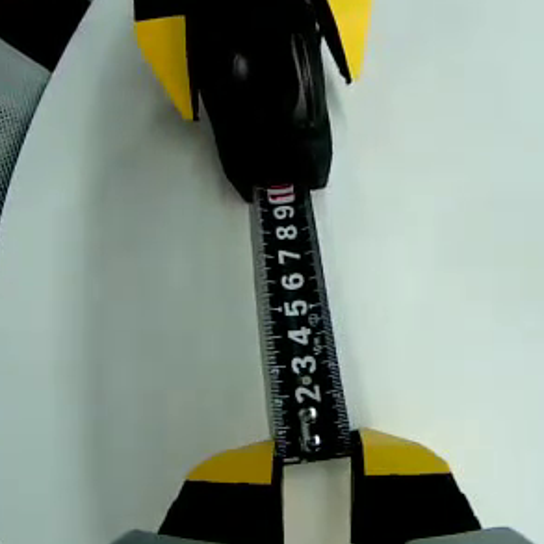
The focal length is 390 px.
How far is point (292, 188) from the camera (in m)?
0.151
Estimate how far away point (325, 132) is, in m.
0.141
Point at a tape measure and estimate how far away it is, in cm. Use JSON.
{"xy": [305, 394], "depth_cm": 11.8}
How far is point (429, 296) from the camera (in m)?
0.144
